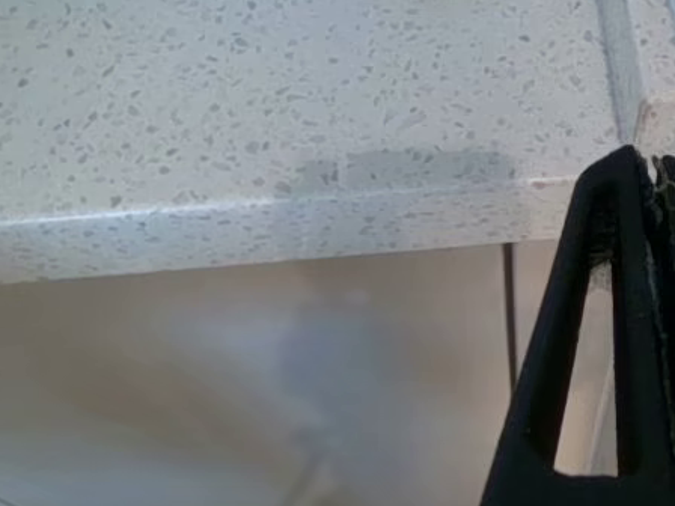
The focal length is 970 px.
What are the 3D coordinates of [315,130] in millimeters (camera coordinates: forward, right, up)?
(310, -5, 38)

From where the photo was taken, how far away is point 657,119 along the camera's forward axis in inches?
10.47

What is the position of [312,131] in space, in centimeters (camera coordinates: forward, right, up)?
(31.0, -0.6, 3.8)

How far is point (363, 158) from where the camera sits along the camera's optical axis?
0.988 feet

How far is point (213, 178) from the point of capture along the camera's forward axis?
30.5cm

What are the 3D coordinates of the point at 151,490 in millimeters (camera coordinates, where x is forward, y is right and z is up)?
(723, -123, -163)

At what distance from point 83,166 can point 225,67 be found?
0.053 m

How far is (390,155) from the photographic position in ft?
0.986

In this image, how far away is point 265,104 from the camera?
0.318 metres

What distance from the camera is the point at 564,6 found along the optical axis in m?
0.320

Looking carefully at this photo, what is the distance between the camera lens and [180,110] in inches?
12.66

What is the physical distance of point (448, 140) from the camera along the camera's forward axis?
30.0 cm

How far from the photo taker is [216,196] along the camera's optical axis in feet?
0.986
